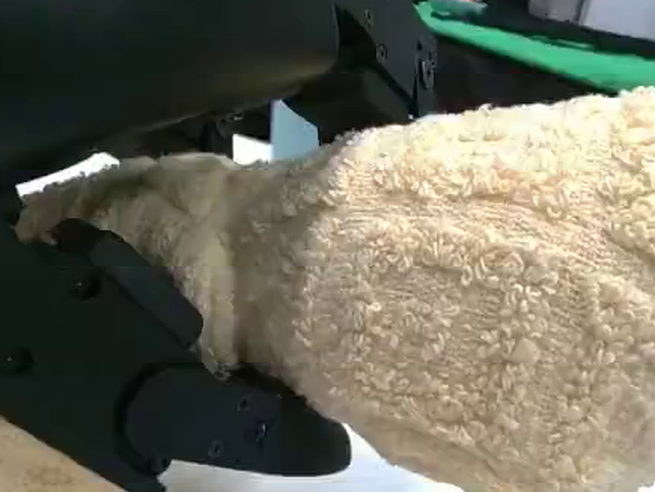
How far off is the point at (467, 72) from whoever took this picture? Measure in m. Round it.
0.80m.

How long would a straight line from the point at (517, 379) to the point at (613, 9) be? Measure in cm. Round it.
174cm.

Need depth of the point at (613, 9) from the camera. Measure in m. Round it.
1.52m.

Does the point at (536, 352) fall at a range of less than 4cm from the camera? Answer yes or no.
No.

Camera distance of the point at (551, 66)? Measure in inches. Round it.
28in.

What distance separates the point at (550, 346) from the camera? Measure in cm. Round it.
8cm.

